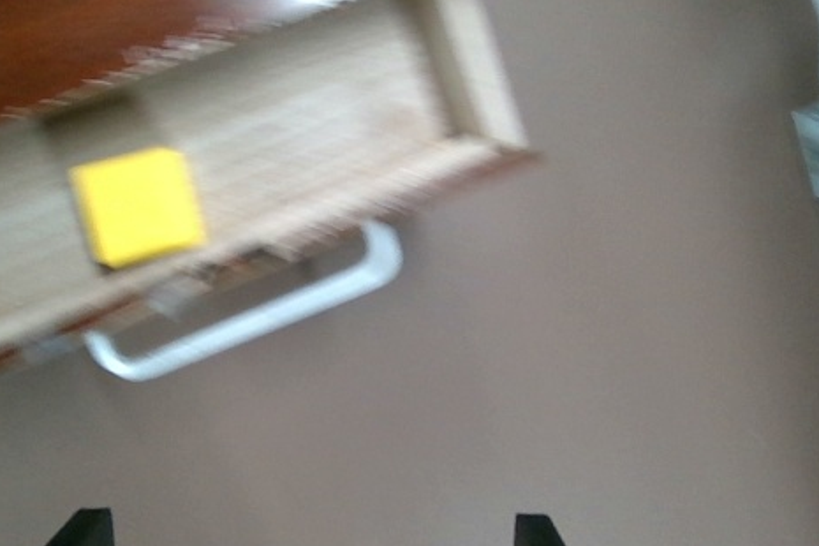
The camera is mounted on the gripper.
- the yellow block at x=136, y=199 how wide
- 54 mm
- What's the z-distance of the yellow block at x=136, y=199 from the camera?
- 331 mm
